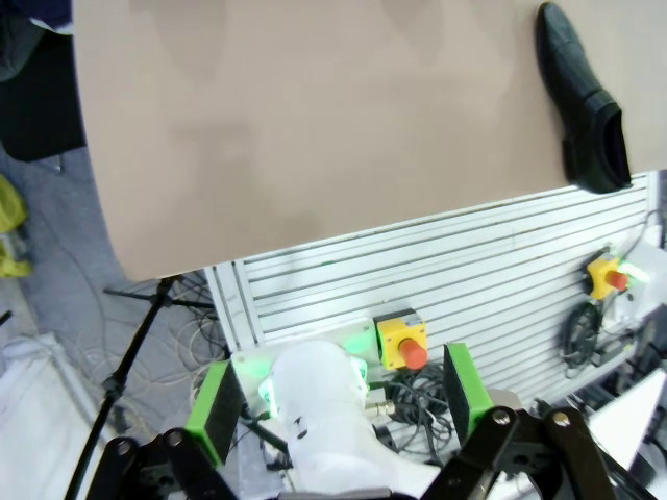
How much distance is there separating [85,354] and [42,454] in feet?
1.602

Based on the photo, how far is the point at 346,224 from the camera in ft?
1.400

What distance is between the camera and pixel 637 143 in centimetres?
49.5

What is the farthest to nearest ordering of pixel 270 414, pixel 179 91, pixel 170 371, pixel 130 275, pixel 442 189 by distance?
pixel 170 371, pixel 270 414, pixel 442 189, pixel 130 275, pixel 179 91

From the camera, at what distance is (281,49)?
0.353 meters

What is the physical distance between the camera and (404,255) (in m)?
0.611

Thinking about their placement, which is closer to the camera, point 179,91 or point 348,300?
point 179,91

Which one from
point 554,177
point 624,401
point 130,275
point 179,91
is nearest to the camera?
point 179,91

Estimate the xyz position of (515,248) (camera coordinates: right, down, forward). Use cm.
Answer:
(33.6, -1.6, 65.8)

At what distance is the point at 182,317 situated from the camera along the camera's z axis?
136.8cm

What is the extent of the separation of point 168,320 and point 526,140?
1.349 m

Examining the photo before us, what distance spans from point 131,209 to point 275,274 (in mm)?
257

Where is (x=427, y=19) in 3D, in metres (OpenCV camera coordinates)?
(0.107, -0.277, 0.372)

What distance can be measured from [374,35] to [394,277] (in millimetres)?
379

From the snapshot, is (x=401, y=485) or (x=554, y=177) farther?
(x=554, y=177)

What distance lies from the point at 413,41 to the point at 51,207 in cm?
137.1

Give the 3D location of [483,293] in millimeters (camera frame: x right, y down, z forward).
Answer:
(274, 68, 671)

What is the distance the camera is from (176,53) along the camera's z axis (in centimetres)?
32.9

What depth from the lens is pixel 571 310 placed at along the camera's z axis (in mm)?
750

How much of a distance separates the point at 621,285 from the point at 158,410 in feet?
5.702

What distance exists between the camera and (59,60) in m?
0.647

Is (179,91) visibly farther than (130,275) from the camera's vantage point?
No

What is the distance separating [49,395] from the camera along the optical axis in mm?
1154
